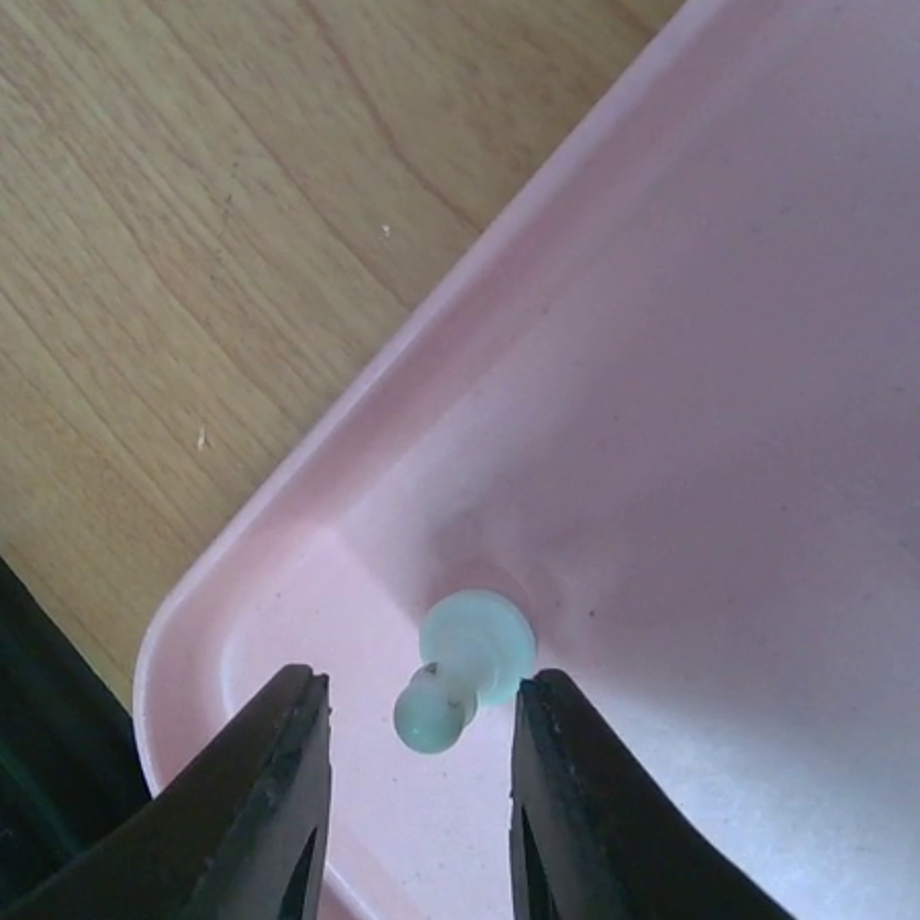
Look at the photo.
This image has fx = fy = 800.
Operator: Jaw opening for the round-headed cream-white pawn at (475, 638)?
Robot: roughly 1.3 centimetres
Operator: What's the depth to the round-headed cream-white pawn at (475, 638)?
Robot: About 10.5 centimetres.
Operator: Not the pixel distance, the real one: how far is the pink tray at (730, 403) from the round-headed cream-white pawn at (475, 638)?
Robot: ~4.4 centimetres
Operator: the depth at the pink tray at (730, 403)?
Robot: 9.0 centimetres or so.
